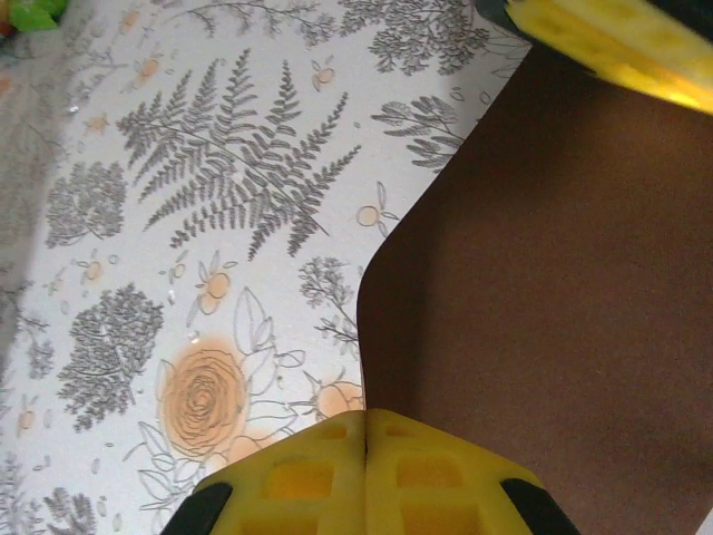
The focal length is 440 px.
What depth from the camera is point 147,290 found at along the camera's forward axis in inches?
7.49

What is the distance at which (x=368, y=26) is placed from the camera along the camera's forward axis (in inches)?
7.36

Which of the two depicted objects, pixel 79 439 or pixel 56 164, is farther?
pixel 56 164

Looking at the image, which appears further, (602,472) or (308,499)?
(602,472)

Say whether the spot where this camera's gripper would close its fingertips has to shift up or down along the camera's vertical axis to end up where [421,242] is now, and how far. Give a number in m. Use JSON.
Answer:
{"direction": "up", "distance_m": 0.044}

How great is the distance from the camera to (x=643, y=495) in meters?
0.099

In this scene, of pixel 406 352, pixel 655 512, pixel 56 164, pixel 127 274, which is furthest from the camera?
pixel 56 164

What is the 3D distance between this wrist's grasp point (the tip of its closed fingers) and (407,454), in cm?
2.4

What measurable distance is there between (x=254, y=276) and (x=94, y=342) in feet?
0.289

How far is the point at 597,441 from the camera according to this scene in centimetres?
10.5

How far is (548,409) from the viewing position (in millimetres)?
112

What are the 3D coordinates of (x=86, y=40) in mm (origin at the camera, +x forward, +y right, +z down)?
(292, -186, -154)

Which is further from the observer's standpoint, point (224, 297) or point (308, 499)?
point (224, 297)

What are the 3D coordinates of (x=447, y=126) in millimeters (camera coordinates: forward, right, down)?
(155, 31, -50)

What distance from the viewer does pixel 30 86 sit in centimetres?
30.4

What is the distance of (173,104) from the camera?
22.7cm

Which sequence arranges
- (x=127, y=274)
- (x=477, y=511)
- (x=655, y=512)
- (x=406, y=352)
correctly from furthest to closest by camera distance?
(x=127, y=274) > (x=406, y=352) > (x=655, y=512) > (x=477, y=511)

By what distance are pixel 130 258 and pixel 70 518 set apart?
0.108m

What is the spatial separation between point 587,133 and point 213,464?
0.161 m

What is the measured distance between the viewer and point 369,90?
175mm

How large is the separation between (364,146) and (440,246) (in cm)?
5.5

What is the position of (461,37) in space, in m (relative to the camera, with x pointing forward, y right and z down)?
(0.165, 0.039, -0.088)

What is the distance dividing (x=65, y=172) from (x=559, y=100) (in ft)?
0.853

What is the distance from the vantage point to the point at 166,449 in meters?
0.160

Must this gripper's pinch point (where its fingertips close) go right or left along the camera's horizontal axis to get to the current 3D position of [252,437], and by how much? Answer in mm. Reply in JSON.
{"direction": "left", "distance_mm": 38}

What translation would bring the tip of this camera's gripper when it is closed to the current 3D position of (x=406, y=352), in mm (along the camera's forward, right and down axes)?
(39, 13, -10)
